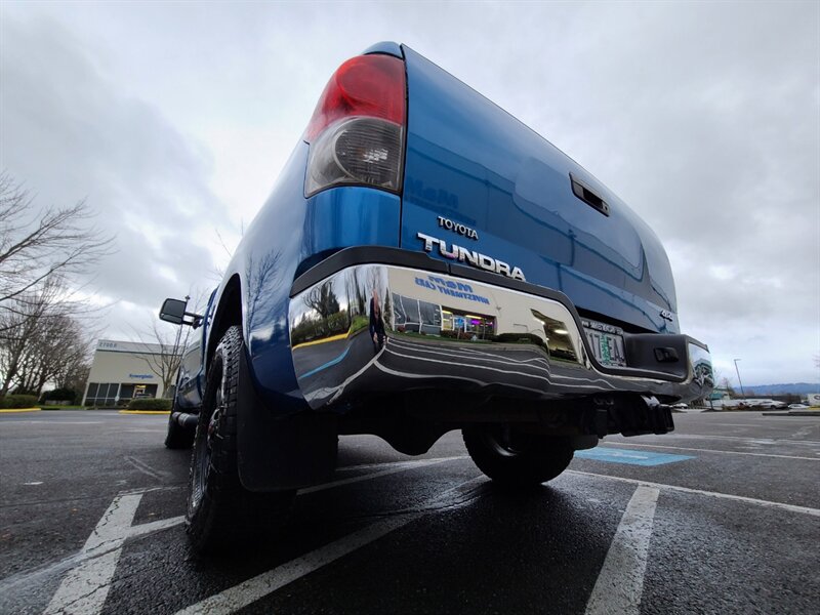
**Question:** how far between the red tail light lens at pixel column 359, row 126 and the rear tire at pixel column 220, row 472
Tell me briefly.
**Answer:** Roughly 1.20 m.

**Question:** what is distance of the red tail light lens at pixel column 359, row 126 to the camera
Tell me briefly.
**Answer:** Looks like 1.34 m.

**Question:** The rear tire at pixel column 220, row 472 is less than 2 m from camera, true?
**Answer:** Yep

**Question:** depth check: the tundra badge beyond the truck tailgate?
**Answer:** Nope

**Question:** Estimate the distance that separates the truck tailgate at pixel column 524, row 204 and the tundra badge at pixel column 470, row 257. Tell me briefly.
**Answer:** About 0.40 m, straight-line.

**Question:** How far is the point at column 472, row 328 located from the point at column 350, row 337? Tell me briefly.
**Answer:** ~0.31 m

